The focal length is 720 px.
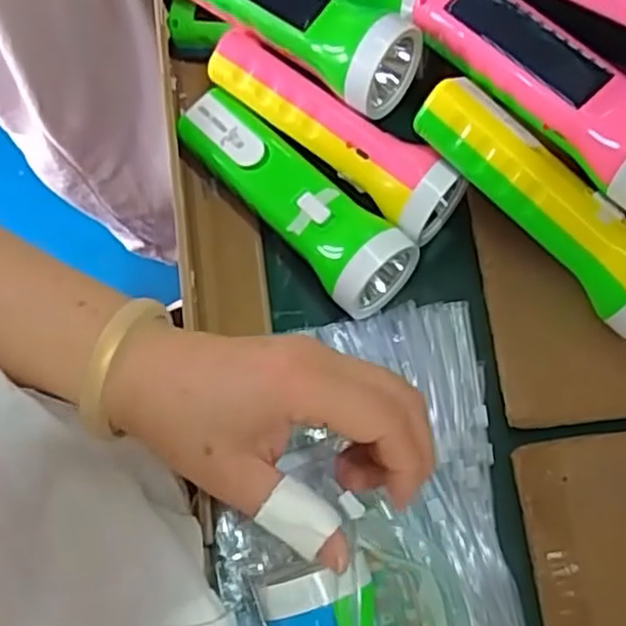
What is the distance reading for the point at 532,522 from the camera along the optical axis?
1.184 feet

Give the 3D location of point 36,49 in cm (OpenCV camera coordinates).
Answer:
(-26.4, -25.0, 73.9)

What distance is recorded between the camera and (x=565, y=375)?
37.0 cm

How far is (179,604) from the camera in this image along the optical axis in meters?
0.294

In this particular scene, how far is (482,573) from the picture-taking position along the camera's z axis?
351mm

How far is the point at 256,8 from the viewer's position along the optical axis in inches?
16.95

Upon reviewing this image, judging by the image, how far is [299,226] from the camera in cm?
40.9

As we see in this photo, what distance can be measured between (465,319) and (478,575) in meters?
0.140

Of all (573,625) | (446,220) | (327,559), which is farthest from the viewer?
(446,220)

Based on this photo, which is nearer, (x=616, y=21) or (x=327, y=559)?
(x=327, y=559)

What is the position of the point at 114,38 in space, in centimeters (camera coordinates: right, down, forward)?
(-18.5, -25.6, 72.0)

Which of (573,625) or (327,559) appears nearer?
(327,559)

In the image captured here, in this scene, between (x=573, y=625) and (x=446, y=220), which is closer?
(x=573, y=625)

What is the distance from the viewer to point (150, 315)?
32.8 cm

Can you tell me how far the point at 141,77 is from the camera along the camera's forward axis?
0.764 metres

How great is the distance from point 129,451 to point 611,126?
0.288m

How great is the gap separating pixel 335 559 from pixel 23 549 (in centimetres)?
11.9

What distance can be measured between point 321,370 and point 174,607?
0.386 ft

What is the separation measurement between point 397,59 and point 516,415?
0.677 feet

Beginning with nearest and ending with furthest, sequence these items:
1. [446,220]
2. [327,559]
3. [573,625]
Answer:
[327,559]
[573,625]
[446,220]

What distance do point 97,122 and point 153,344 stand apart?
1.903ft

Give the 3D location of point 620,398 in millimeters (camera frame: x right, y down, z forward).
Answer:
(163, 45, 366)

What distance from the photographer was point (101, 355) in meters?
0.313
